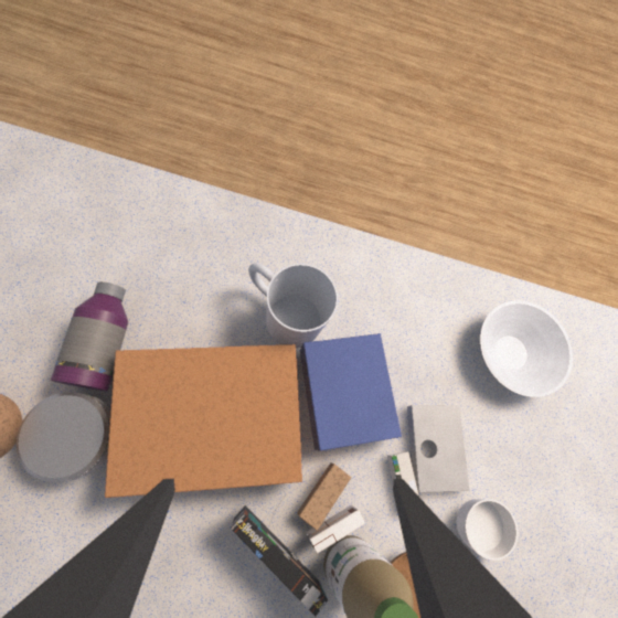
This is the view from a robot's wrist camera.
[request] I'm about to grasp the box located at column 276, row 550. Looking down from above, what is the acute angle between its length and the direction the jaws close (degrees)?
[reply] 43 degrees
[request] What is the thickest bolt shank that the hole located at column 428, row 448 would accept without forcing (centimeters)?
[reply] 2 cm
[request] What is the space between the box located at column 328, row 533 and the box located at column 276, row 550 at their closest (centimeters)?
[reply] 2 cm
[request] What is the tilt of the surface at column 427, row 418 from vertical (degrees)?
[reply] 90 degrees
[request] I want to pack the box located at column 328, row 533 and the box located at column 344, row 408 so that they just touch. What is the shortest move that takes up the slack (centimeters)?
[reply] 6 cm
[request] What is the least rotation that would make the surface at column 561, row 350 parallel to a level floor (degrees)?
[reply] 44 degrees
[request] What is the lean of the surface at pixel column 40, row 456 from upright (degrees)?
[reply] 90 degrees
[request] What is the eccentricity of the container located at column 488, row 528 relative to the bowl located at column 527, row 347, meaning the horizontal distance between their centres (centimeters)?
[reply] 21 cm
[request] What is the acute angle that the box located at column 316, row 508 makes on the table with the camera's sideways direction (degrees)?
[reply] 53 degrees
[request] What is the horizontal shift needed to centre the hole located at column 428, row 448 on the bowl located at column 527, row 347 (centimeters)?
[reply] 17 cm
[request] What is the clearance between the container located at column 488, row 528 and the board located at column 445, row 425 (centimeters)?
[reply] 1 cm
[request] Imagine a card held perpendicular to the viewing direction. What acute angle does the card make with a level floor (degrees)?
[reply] 19 degrees
